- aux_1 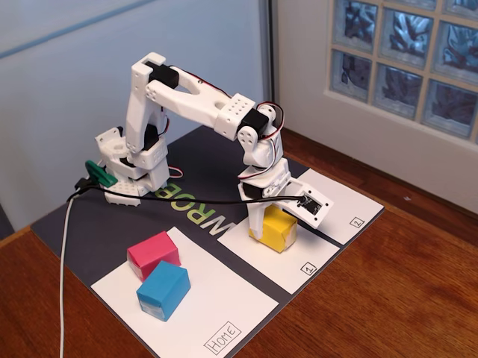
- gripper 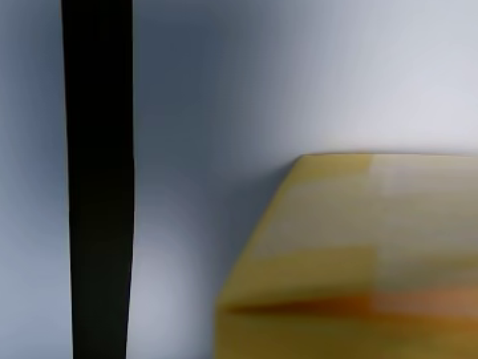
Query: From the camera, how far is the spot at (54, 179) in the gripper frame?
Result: ~0.106 m
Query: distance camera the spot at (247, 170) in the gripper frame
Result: ~0.106 m
